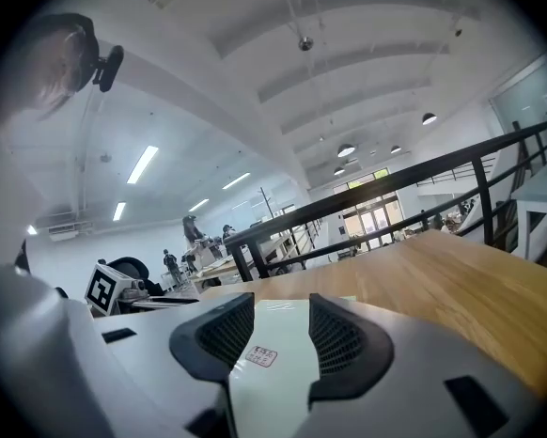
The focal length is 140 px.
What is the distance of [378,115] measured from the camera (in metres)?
4.045

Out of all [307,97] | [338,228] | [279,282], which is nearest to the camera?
[279,282]

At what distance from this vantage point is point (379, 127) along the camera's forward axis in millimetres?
4809

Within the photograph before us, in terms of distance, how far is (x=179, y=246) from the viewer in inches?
250.05

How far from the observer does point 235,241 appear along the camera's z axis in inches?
33.64

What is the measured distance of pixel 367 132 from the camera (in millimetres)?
5174

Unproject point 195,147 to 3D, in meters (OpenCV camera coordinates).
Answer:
(-2.188, -2.035, 3.547)

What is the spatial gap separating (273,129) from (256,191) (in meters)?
3.054

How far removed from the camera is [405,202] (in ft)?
19.390

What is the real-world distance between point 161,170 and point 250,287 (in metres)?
4.913

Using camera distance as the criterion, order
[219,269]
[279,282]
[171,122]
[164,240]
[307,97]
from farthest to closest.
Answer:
[164,240], [307,97], [171,122], [219,269], [279,282]

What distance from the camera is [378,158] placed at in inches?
232.42

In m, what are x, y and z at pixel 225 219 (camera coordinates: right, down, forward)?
(-2.387, 0.013, 6.856)

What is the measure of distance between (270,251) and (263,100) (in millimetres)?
3357

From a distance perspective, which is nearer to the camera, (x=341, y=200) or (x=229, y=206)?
(x=341, y=200)

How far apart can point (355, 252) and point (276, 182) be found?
5.857 metres

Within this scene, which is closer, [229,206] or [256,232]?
[256,232]

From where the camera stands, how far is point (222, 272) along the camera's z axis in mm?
1364

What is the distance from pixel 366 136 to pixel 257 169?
531.3 centimetres

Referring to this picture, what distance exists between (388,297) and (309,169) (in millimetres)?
8128

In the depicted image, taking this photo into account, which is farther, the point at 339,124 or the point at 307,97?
the point at 339,124

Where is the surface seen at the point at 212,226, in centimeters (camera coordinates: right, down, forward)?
(-314.4, 34.9, 709.7)

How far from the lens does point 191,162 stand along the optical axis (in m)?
4.088
